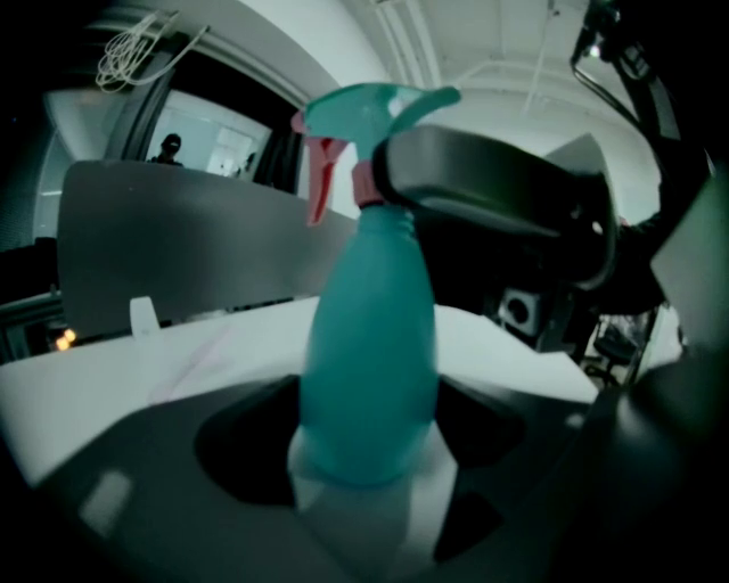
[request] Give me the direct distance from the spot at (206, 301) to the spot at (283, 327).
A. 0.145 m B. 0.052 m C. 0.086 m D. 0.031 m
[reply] A. 0.145 m
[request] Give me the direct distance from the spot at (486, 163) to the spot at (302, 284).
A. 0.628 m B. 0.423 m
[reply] B. 0.423 m
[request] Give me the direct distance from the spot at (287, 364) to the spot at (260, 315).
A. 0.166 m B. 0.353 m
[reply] A. 0.166 m
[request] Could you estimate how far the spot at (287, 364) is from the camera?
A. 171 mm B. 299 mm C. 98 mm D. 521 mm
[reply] A. 171 mm
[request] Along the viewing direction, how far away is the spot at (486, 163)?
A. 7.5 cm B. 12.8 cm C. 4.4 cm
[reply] C. 4.4 cm
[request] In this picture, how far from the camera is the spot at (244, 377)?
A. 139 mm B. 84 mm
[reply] A. 139 mm
